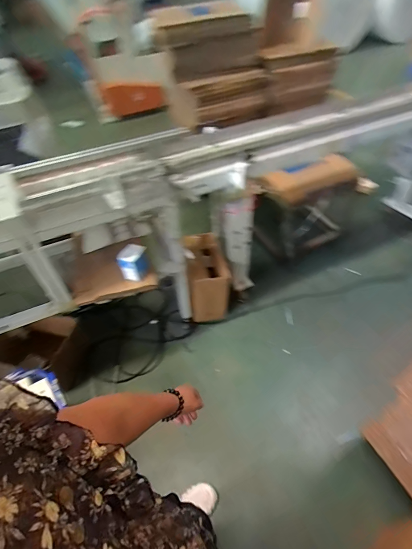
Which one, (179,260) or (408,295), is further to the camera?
(408,295)

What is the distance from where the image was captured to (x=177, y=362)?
1583mm

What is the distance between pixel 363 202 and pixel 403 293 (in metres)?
0.749

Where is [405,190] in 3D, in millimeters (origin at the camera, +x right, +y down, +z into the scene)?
(1268, -536, 1977)

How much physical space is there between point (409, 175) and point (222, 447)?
189.7cm

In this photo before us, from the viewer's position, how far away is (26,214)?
3.414 ft

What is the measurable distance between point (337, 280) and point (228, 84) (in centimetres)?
140.5

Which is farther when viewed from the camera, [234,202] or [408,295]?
[408,295]

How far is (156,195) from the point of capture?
1.099m

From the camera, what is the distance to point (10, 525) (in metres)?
0.177

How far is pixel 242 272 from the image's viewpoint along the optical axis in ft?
5.485

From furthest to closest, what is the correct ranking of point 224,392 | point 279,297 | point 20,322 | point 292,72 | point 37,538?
point 292,72, point 279,297, point 224,392, point 20,322, point 37,538

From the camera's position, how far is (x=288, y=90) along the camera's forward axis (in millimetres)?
2075

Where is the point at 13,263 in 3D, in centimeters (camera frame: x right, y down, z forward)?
(-87.7, -5.2, 141.9)

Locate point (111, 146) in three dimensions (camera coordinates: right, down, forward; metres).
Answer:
(-0.316, -0.430, 1.045)

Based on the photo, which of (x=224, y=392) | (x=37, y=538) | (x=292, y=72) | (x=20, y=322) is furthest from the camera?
(x=292, y=72)

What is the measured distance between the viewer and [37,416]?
0.750ft

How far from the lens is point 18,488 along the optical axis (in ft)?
0.633

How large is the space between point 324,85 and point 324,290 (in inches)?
55.36

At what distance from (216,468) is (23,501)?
114.2cm

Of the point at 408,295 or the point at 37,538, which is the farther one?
the point at 408,295

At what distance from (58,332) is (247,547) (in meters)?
1.136

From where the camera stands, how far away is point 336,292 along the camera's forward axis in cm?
185.6
